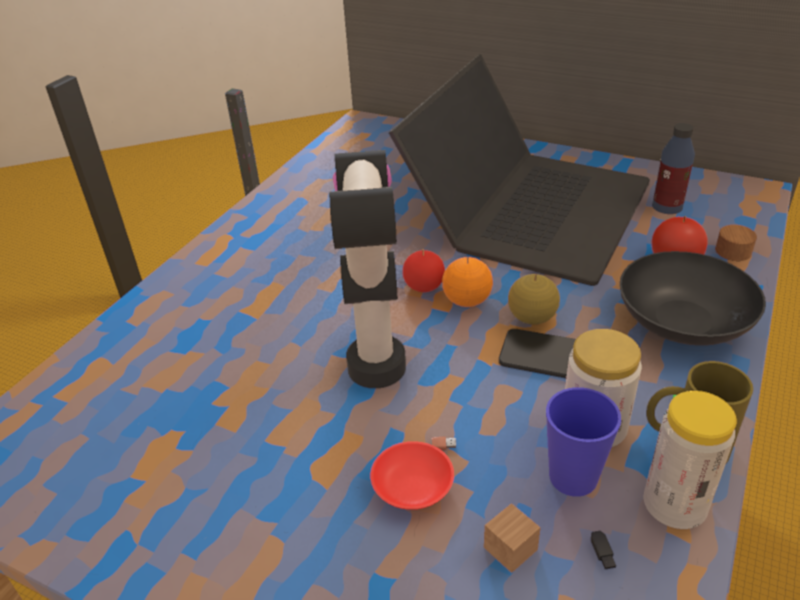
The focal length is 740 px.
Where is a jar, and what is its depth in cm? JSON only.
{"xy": [689, 459], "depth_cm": 72.7}
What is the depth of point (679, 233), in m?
1.117
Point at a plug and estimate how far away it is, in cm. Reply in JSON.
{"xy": [603, 549], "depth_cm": 77.3}
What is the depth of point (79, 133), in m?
2.230
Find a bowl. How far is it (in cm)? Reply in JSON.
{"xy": [691, 297], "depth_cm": 109.7}
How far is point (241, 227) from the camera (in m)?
1.314
